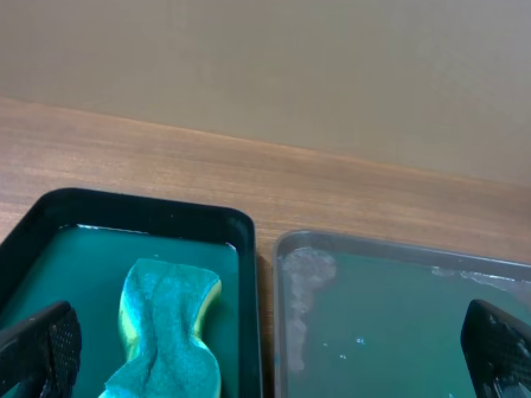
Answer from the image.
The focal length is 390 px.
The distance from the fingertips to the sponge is 16.2 centimeters.
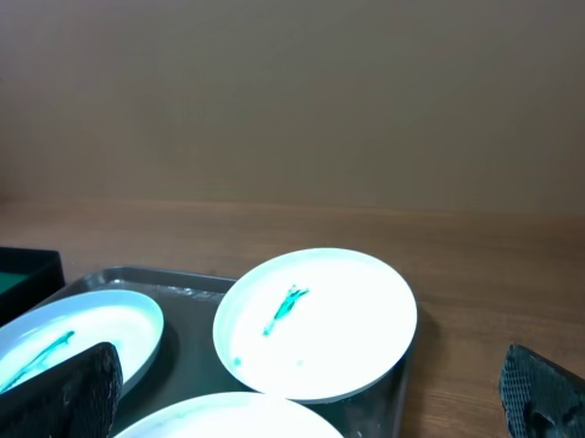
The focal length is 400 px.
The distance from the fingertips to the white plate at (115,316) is 39.5 centimeters.
